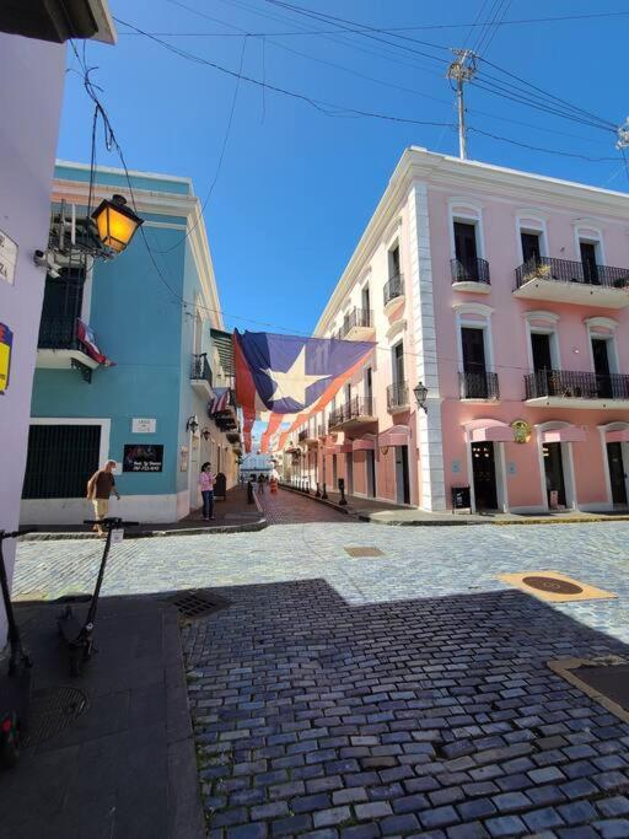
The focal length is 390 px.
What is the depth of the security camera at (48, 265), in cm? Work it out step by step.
Edges: (35, 251), (60, 275)
True size ≈ 30.7 cm
Size in pixels = √((60 − 35)² + (275 − 251)²) = 35 px
Distance from the camera = focal length × true size ÷ size in pixels = 390 × 30.7 ÷ 35 = 342.1 cm
